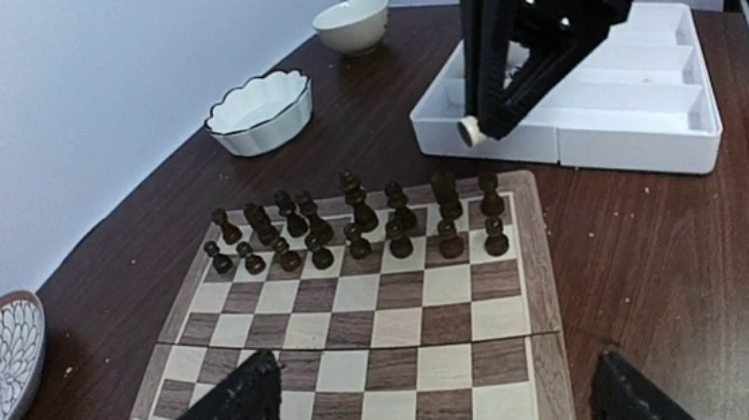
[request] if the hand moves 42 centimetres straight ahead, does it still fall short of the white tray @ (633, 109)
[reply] No.
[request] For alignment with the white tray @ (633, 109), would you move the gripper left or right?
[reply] Right for the white tray @ (633, 109).
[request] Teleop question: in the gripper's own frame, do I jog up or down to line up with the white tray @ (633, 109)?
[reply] Go down.
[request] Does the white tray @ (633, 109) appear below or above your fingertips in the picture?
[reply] The white tray @ (633, 109) appears above the fingertips in the picture.
